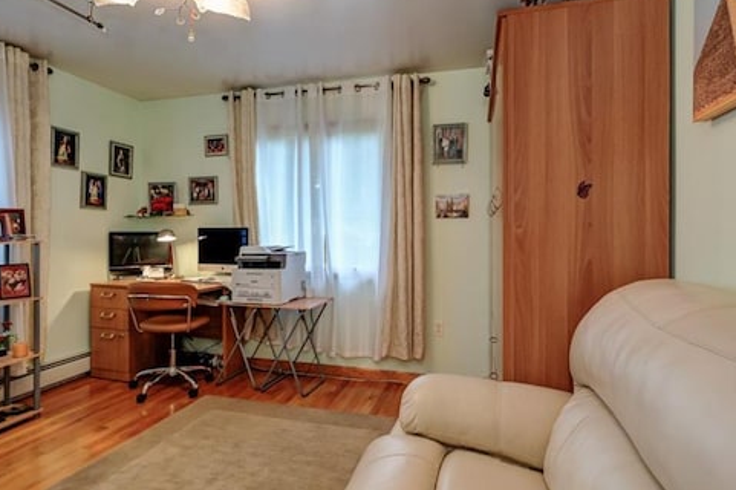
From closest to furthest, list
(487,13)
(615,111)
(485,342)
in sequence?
1. (615,111)
2. (487,13)
3. (485,342)

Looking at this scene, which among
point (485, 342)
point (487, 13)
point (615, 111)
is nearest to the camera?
point (615, 111)

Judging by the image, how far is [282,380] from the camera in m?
3.42

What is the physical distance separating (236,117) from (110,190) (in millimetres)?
1318

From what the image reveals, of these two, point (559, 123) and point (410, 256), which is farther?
point (410, 256)

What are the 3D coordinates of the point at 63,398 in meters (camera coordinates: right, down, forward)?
(-2.20, 1.10, 2.88)

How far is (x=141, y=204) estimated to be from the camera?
154 inches

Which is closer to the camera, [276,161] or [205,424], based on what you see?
[205,424]

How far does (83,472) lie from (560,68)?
2.72 meters

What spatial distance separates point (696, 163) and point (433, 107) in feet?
7.52

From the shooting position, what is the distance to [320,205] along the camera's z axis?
345cm

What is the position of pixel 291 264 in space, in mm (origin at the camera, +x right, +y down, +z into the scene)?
(-602, 143, 3169)

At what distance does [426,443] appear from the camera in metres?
1.39

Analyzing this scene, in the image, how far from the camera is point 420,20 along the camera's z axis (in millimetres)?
2432

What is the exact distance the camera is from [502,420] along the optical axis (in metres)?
1.35

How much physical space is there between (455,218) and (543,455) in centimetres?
220

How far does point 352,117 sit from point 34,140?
2.39 metres

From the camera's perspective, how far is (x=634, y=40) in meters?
1.39

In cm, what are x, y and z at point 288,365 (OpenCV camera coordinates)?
(-72, 106, 365)

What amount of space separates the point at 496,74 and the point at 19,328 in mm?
3334

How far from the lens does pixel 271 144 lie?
355 cm

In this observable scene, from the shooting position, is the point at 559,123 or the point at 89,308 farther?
the point at 89,308

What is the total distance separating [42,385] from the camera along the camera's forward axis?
301 cm
